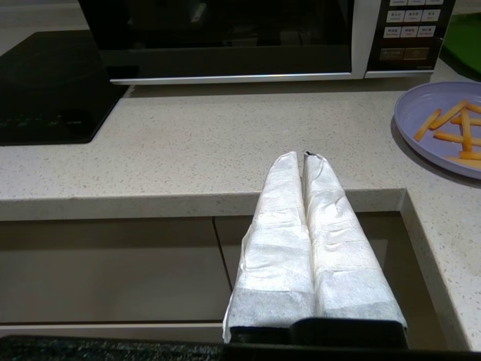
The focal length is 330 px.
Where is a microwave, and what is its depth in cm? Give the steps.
Location: (170, 41)
Edge pixels: (95, 42), (442, 42)
Span in pixels = 442 − 95 = 347 px
Real span ≈ 46.5 cm
Distance from the camera = focal length × real span / span in pixels = 330 × 46.5 / 347 = 44.2 cm
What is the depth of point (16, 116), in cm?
48.8
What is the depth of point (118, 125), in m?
0.448
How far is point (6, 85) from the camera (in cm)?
56.5
